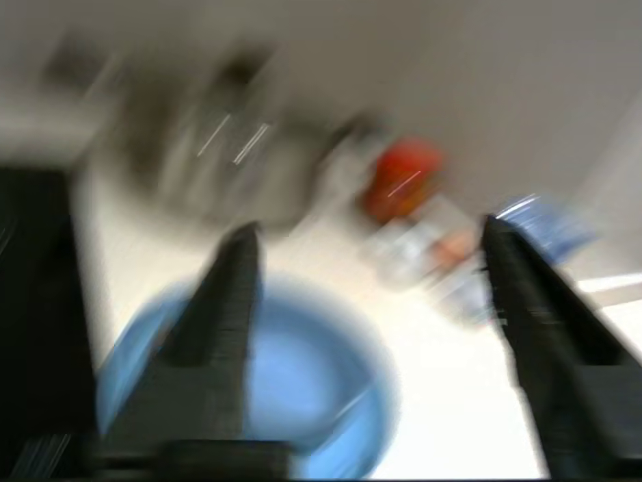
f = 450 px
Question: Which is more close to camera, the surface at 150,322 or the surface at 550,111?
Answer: The surface at 150,322.

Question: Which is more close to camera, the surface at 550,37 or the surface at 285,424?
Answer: The surface at 285,424.

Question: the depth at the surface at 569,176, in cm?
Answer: Approx. 45.7 centimeters.

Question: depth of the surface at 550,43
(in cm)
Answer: Approx. 46.3 centimeters.

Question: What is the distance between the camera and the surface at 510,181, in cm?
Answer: Approx. 51.3 centimeters.

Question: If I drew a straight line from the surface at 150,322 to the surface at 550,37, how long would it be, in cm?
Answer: Approx. 48.0 centimeters.

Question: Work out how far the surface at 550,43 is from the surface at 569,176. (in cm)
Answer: Approx. 14.3 centimeters.

